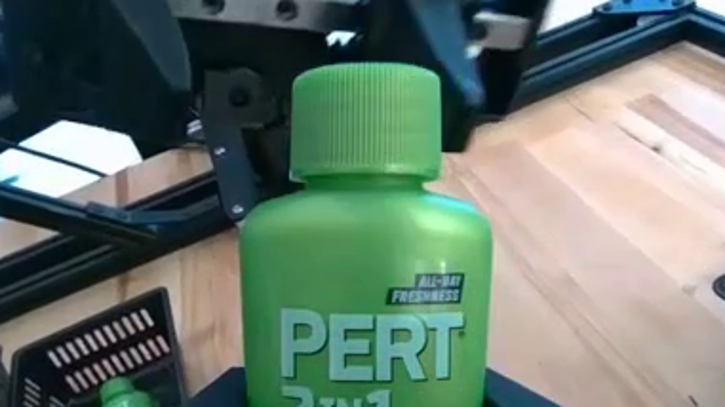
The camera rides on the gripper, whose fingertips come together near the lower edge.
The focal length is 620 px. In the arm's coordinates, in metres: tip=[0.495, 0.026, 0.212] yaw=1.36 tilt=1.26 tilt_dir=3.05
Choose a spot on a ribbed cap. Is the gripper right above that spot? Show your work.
Ribbed cap: at (364, 120)
Where the gripper would land: (364, 386)
Offset right in the picture ≈ 0.014 m
Offset up in the picture ≈ 0.006 m
Picture right, in the arm's axes = (cos(yaw), sin(yaw)) = (cos(1.36), sin(1.36)) = (0.209, 0.978)
Picture up, in the arm's axes = (-sin(yaw), cos(yaw)) = (-0.978, 0.209)
Move = offset right × picture right + offset up × picture up = 0.014 × (0.209, 0.978) + 0.006 × (-0.978, 0.209) = (-0.003, 0.015) m
New position = tip + move = (0.495, 0.026) + (-0.003, 0.015) = (0.492, 0.041) m
Length of the move = √((-0.003)² + 0.015²) = 0.015 m
Lined up (within 0.02 m)? 0.015 < 0.02, so yes
